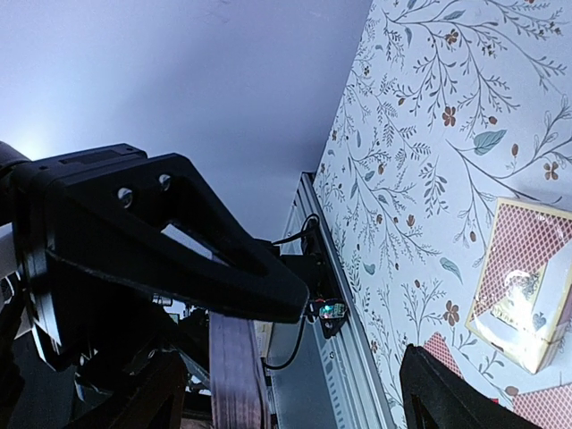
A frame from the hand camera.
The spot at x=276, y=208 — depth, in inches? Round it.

27 inches

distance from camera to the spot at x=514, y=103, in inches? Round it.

6 inches

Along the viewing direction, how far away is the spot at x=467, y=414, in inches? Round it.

2 inches

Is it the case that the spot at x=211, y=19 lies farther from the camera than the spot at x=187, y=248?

yes

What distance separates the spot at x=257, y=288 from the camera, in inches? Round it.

3 inches

